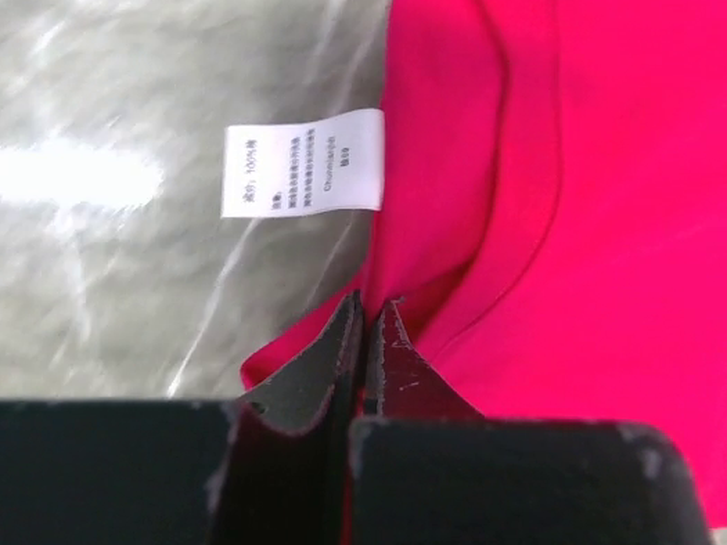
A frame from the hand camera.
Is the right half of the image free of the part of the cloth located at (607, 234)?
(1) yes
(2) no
2
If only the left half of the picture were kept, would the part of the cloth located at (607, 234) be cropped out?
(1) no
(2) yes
2
